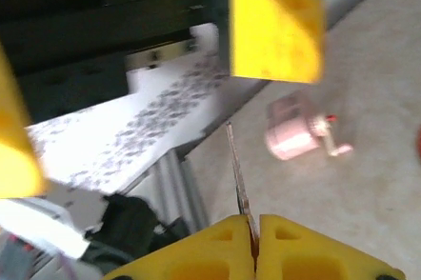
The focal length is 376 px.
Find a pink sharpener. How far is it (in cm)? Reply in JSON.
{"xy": [299, 136], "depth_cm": 49.3}
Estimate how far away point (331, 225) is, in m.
0.416
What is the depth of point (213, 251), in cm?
7.2
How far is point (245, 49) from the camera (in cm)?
17.0
